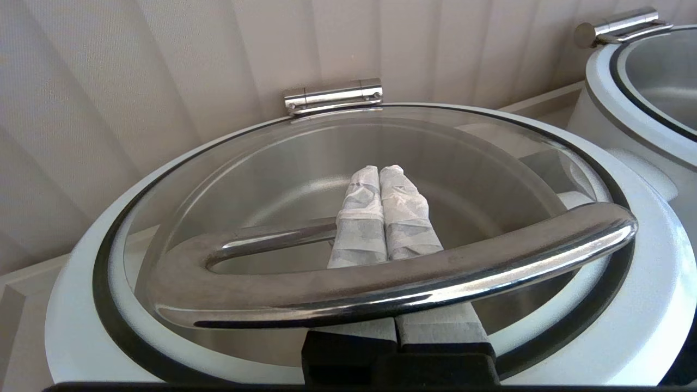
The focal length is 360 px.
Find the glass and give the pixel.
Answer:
(463, 158)

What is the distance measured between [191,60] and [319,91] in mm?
144

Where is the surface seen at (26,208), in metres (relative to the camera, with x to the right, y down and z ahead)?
(-0.354, 0.007, 0.377)

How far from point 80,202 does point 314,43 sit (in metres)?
0.326

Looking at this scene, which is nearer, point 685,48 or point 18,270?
point 18,270

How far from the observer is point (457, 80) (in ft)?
1.679

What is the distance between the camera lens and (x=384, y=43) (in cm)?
42.8

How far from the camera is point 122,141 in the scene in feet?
1.257

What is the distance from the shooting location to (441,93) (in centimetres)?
51.2

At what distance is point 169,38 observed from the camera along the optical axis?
348mm

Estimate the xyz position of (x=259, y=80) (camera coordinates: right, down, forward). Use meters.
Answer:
(-0.105, -0.140, 0.405)

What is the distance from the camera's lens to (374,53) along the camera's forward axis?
430mm

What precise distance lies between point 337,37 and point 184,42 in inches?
6.48

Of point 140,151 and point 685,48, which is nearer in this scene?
point 140,151

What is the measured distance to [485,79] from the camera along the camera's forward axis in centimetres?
53.7

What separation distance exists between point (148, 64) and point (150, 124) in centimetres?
6.5

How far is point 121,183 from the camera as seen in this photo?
0.407m

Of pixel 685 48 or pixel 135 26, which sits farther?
pixel 685 48
